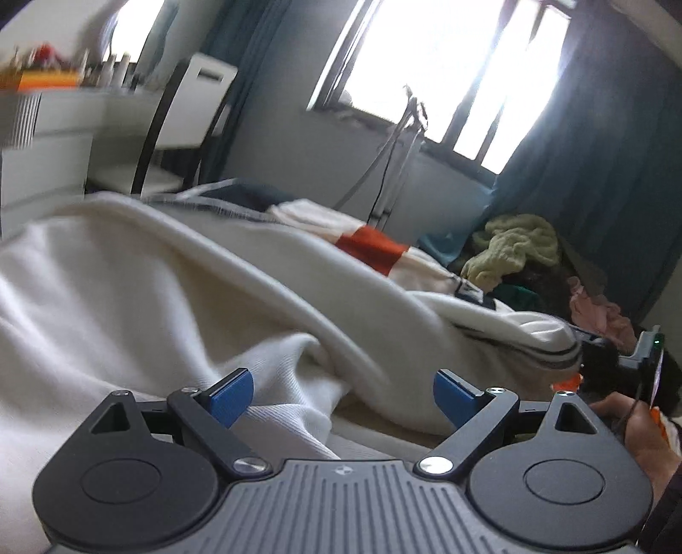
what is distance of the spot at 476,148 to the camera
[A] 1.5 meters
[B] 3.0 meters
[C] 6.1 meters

A

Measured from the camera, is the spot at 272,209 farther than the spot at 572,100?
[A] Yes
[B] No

B

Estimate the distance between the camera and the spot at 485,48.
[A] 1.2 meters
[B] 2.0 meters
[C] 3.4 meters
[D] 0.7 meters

A

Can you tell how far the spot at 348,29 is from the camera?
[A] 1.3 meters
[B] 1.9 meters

A

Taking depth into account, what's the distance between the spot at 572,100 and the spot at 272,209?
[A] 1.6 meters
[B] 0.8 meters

A

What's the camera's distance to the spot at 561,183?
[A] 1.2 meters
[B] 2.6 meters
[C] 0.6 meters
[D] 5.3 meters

A

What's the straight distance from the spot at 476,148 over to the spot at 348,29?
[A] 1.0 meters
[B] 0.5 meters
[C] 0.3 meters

A

